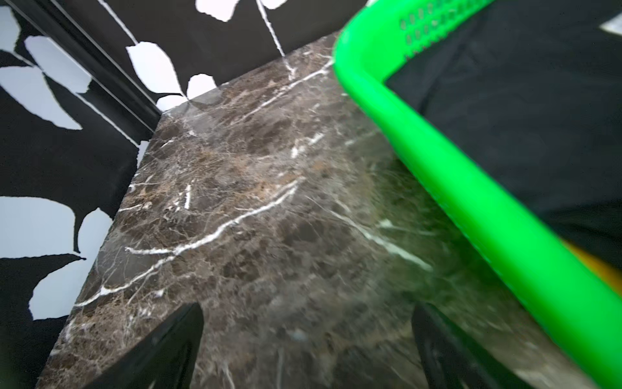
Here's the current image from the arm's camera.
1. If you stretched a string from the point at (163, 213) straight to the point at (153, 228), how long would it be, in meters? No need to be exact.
0.02 meters
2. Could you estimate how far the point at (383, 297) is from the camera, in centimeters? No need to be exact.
15 centimeters
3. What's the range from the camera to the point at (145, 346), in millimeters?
68 millimeters
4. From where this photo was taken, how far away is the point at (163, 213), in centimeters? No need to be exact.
28 centimeters
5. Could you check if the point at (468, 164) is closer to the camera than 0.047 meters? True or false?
False
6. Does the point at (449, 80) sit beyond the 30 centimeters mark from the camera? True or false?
False
